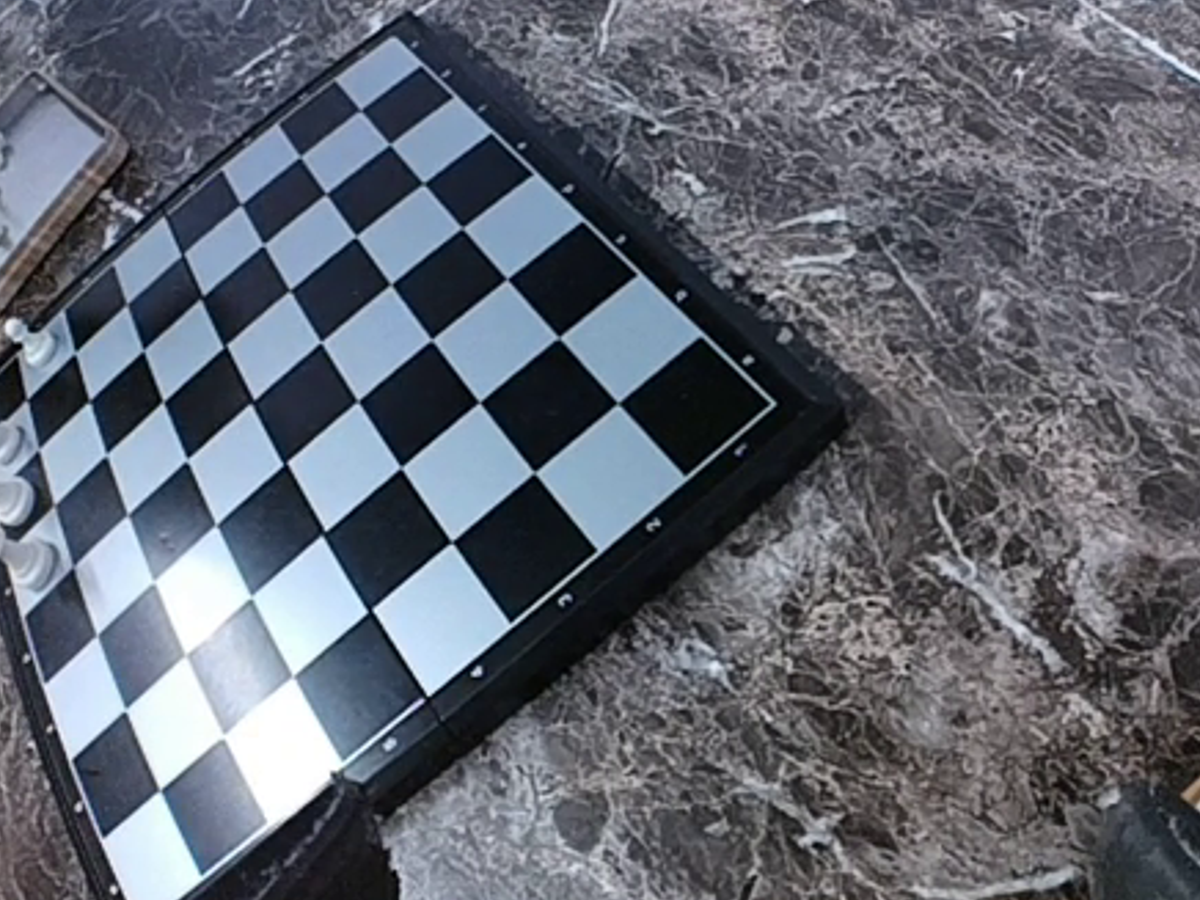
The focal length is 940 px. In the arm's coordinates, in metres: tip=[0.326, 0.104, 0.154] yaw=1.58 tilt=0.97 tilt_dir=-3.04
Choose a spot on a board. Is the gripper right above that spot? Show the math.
Board: pixel (389, 416)
Spot straight below the gripper: (824, 851)
Error right in the picture ≈ -0.131 m
Error up in the picture ≈ 0.125 m
Picture right, in the arm's axes = (cos(yaw), sin(yaw)) = (cos(1.58), sin(1.58)) = (-0.009, 1.000)
Picture up, in the arm's axes = (-sin(yaw), cos(yaw)) = (-1.000, -0.009)
Move = error right · picture right + error up · picture up = -0.131 · (-0.009, 1.000) + 0.125 · (-1.000, -0.009) = (-0.124, -0.132) m
New position = tip + move = (0.326, 0.104) + (-0.124, -0.132) = (0.202, -0.028) m
Distance to move = √((-0.124)² + (-0.132)²) = 0.181 m
Lined up (within 0.02 m)? 0.181 ≥ 0.02, so no
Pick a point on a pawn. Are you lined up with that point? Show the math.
Pawn: pixel (9, 494)
Spot straight below the gripper: (824, 851)
Error right in the picture ≈ -0.301 m
Error up in the picture ≈ 0.098 m
Picture right, in the arm's axes = (cos(yaw), sin(yaw)) = (cos(1.58), sin(1.58)) = (-0.009, 1.000)
Picture up, in the arm's axes = (-sin(yaw), cos(yaw)) = (-1.000, -0.009)
Move = error right · picture right + error up · picture up = -0.301 · (-0.009, 1.000) + 0.098 · (-1.000, -0.009) = (-0.095, -0.302) m
New position = tip + move = (0.326, 0.104) + (-0.095, -0.302) = (0.231, -0.198) m
Distance to move = √((-0.095)² + (-0.302)²) = 0.317 m
Lined up (within 0.02 m)? 0.317 ≥ 0.02, so no
